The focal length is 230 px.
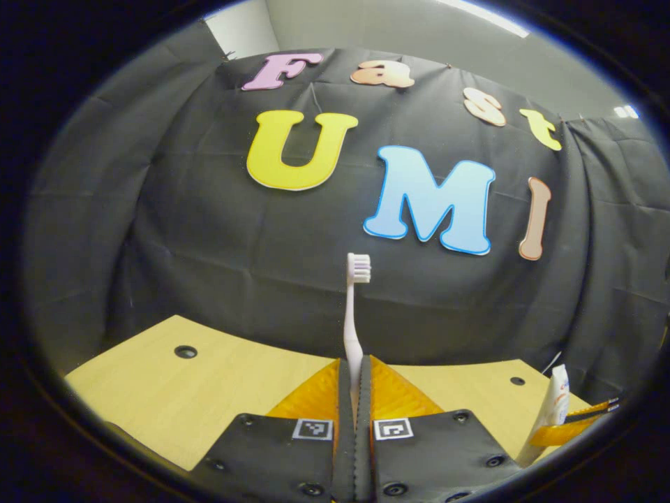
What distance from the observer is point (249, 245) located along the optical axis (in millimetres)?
644

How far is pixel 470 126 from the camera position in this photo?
24.78 inches

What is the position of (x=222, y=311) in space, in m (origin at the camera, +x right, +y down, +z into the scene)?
(-0.369, 0.218, 0.642)

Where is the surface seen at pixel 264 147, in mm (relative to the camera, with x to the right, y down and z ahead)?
(-237, -391, 641)

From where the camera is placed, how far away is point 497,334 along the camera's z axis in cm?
63.5

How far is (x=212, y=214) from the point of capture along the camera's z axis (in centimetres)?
64.5

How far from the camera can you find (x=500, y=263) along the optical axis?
0.634m

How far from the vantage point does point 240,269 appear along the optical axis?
64.3cm

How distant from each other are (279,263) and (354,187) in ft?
1.109

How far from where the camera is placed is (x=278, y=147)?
641mm

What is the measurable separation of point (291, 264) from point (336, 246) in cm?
14.5

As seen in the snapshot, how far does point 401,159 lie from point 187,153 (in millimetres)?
779

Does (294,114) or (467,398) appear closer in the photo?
(467,398)

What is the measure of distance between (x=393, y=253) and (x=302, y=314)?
0.343 m

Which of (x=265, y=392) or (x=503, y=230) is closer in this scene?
(x=265, y=392)

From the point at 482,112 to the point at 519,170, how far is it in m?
0.327

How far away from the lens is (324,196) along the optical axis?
645 millimetres

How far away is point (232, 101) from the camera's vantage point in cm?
62.1

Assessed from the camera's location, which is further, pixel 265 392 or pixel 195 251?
pixel 195 251

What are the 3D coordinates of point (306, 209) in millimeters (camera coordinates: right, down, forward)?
(-84, -139, 644)

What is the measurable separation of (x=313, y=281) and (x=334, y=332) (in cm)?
19.1
